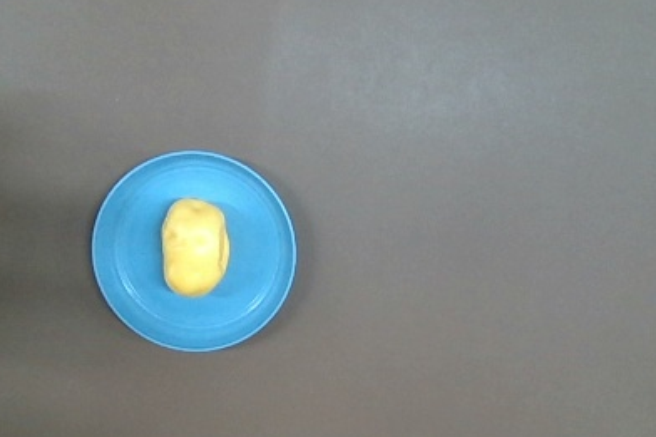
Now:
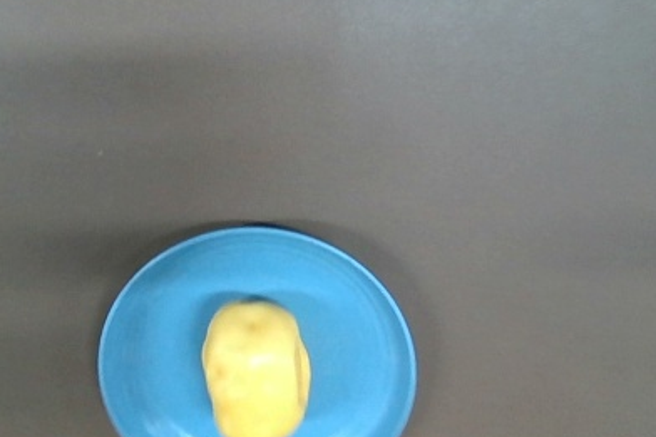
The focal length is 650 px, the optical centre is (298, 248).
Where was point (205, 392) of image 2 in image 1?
[160, 258]
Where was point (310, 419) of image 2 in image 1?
[225, 292]
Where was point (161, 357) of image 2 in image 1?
[133, 236]
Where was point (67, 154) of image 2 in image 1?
[96, 97]
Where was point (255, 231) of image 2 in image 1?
[205, 158]
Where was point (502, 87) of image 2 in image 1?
[362, 90]
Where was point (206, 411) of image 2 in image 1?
[157, 279]
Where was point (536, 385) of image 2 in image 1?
[374, 287]
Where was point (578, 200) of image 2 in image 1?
[404, 164]
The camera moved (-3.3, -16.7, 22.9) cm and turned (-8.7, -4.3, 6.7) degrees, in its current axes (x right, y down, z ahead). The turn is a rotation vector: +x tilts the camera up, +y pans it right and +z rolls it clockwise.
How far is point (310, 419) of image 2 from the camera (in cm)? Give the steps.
In image 1: (225, 292)
Lens distortion: small
Without the rotation = (225, 292) rotated by (8.7, 4.3, -6.7) degrees = (274, 199)
Disparity in y = 199 − 419 = -220 px
Pixels from centre = 199 − 248 = -49 px
Depth = (focal length × move down − pixels from centre × move ahead) / disparity = (650 × (-16.7) − (-49) × 22.9) / (-220) = (-10855 − (-1122.1)) / (-220) = -9732.9 / (-220) = 44.2 cm
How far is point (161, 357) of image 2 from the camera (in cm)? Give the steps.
In image 1: (133, 236)
Lens distortion: small
Without the rotation = (133, 236) rotated by (8.7, 4.3, -6.7) degrees = (176, 154)
Disparity in y = 154 − 357 = -203 px
Pixels from centre = 154 − 248 = -94 px
Depth = (focal length × move down − pixels from centre × move ahead) / disparity = (650 × (-16.7) − (-94) × 22.9) / (-203) = (-10855 − (-2152.6)) / (-203) = -8702.4 / (-203) = 42.9 cm
